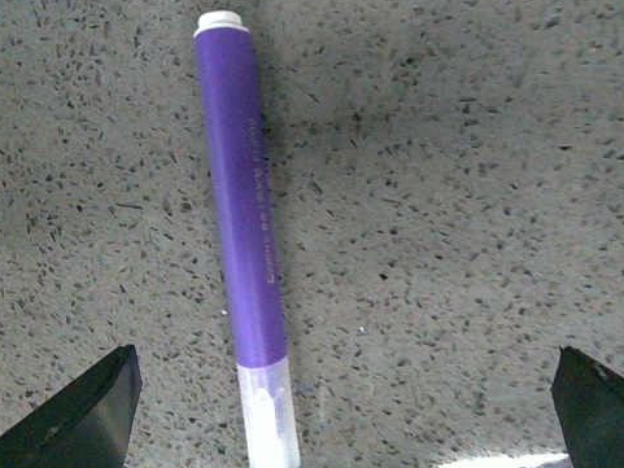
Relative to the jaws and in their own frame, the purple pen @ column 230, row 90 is three centimetres left, four centimetres up and seven centimetres forward.
